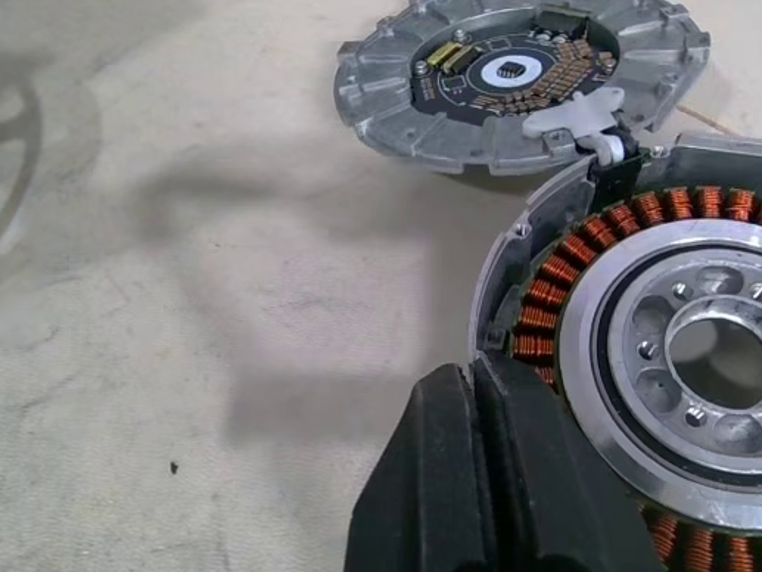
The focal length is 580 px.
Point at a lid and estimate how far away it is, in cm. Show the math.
Position in the image: (441, 89)
Edges: (338, 72), (699, 72)
Size in pixels = 699 - 338 = 361 px
Actual size ~ 9.3 cm
Distance from the camera = focal length * actual size / size in pixels = 580 * 9.3 / 361 = 14.9 cm
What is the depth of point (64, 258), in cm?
15.4
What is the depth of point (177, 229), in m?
0.156
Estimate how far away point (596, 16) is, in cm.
16.1
